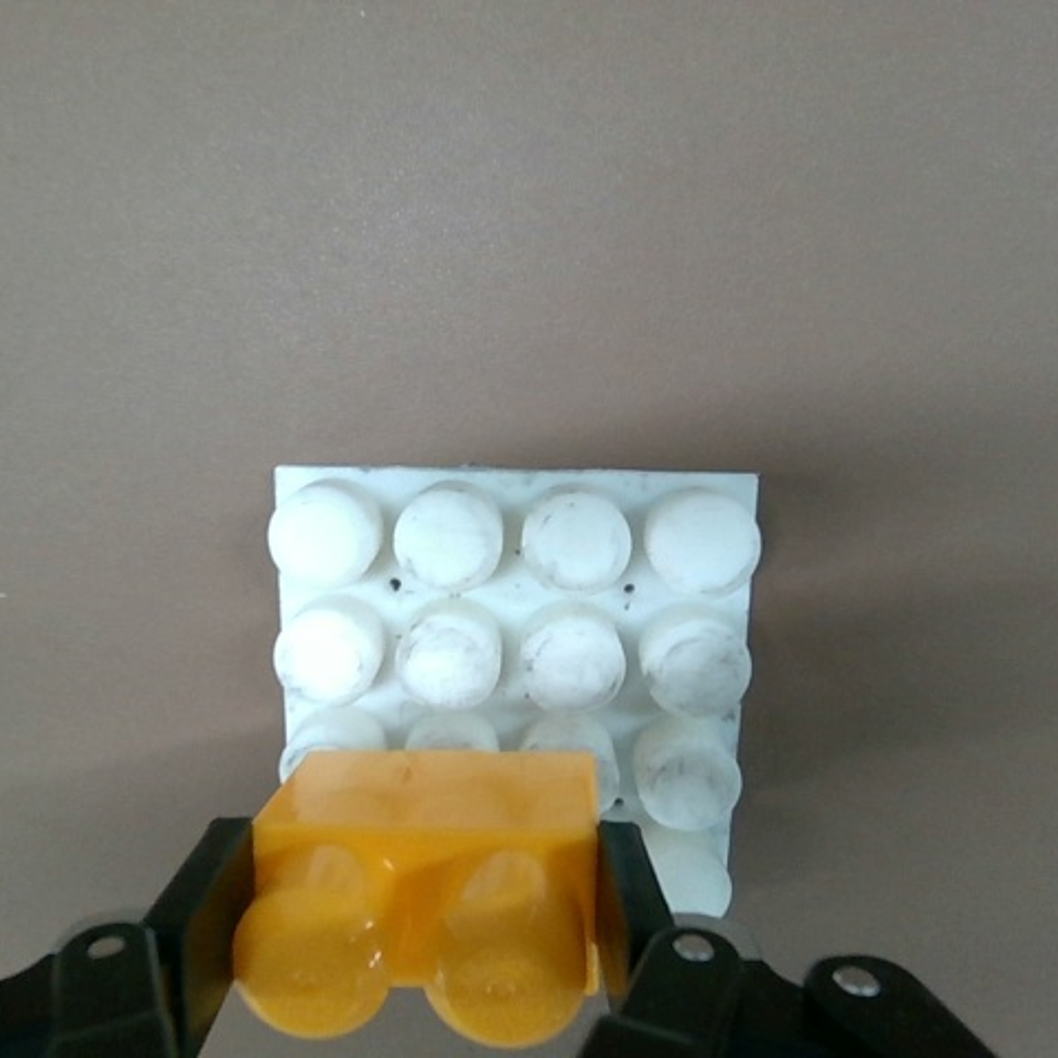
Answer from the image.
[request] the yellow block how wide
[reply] approx. 5.5 centimeters
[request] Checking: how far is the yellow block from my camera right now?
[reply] approx. 14.2 centimeters
